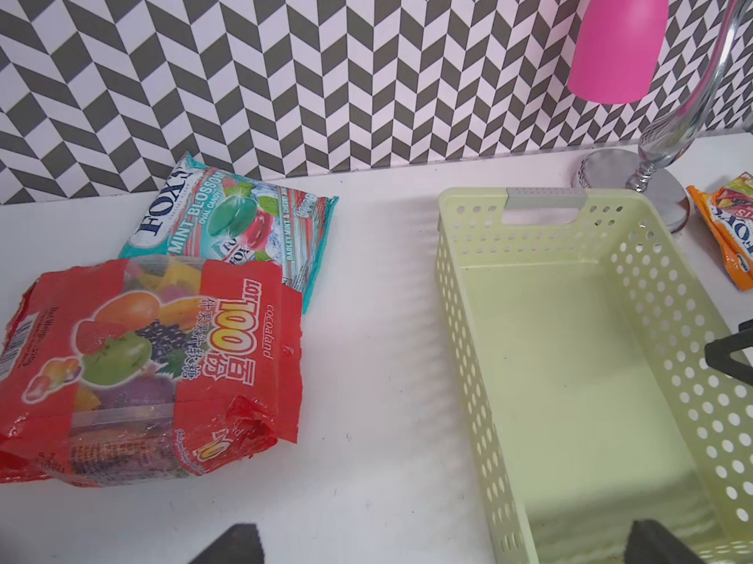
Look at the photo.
Operator: What's the horizontal offset of the teal mint bag @ 231,218 from the tool tip in this view? Use a full sentence.
Robot: Relative to the jaws, the side-to-side position of the teal mint bag @ 231,218 is 7.0 inches left.
Operator: How much space is there between your fingertips and the red bag @ 127,373? Use a full sentence.
Robot: The straight-line distance between the gripper tips and the red bag @ 127,373 is 9.1 inches.
Operator: I need the approach-axis distance from the fingertips to the teal mint bag @ 231,218. Use a full sentence.
Robot: Depth-wise, along the approach, the teal mint bag @ 231,218 lies in front of the fingers by 11.7 inches.
